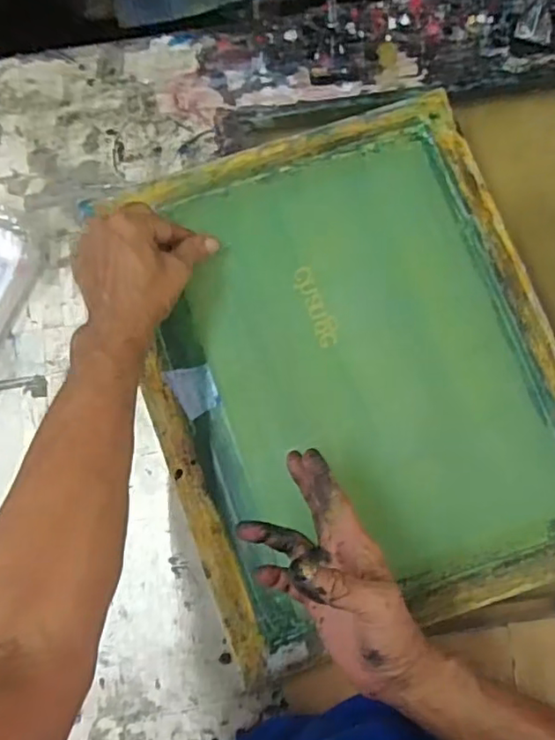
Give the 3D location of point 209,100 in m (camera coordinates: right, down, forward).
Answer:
(-0.062, -0.266, 0.608)

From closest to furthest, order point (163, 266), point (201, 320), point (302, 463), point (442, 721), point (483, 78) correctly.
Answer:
1. point (442, 721)
2. point (302, 463)
3. point (163, 266)
4. point (201, 320)
5. point (483, 78)

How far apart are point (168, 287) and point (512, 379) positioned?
301 millimetres

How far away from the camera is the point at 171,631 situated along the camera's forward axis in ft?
1.65

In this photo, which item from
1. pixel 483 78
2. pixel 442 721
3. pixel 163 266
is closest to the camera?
pixel 442 721

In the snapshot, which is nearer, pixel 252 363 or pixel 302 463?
pixel 302 463

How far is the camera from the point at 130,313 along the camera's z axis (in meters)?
0.44

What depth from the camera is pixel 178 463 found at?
499mm

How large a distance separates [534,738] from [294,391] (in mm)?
317

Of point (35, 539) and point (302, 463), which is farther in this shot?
point (302, 463)

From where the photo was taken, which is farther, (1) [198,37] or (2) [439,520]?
(1) [198,37]

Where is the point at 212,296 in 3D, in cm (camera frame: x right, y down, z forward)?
(-5.3, -6.1, 52.6)

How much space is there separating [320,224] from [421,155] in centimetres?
11.5

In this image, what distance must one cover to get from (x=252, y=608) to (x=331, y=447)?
152 millimetres

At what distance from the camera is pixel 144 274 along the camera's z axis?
0.46m

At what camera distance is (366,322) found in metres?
0.50

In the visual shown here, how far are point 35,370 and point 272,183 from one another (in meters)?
0.29

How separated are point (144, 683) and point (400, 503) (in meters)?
0.28

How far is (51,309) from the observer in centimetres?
58.7

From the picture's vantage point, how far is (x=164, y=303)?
1.534 feet

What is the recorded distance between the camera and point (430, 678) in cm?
32.9

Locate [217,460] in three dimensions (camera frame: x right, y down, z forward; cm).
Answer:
(-4.9, 8.3, 49.5)

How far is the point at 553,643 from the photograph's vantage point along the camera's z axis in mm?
445
